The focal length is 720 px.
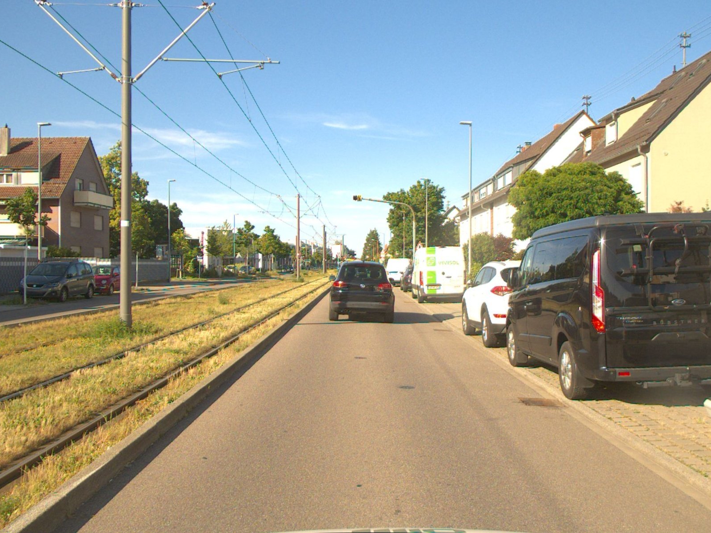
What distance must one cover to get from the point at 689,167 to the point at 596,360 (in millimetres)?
24673

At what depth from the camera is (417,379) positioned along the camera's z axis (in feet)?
32.9

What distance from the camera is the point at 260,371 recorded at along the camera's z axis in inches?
407

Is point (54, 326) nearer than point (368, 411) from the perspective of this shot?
No

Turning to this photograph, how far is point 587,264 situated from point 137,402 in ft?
17.5

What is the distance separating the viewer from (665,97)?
33373 millimetres

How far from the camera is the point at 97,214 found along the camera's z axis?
2532 inches

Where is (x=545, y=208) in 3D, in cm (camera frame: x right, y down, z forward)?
(614, -178, 2302)

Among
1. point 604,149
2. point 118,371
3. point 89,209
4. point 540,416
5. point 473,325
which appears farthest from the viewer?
point 89,209

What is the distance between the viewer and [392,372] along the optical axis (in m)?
10.6

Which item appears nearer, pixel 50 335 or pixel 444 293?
pixel 50 335

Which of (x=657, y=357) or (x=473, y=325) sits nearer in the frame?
(x=657, y=357)

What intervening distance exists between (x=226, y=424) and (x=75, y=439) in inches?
53.5

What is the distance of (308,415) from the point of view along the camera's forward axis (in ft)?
24.5

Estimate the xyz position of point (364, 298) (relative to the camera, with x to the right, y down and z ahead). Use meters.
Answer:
(0.23, 0.82, 19.36)

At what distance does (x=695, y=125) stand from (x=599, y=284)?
24.8 m

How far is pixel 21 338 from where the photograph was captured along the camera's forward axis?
49.0 feet

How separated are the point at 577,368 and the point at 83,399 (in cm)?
567

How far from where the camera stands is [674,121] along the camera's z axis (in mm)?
29181

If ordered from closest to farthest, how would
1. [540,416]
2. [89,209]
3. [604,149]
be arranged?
[540,416], [604,149], [89,209]

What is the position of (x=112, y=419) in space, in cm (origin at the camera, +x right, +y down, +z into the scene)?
(-252, 151, 751)

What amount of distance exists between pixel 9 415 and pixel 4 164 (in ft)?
191

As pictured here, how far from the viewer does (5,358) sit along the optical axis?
39.7ft
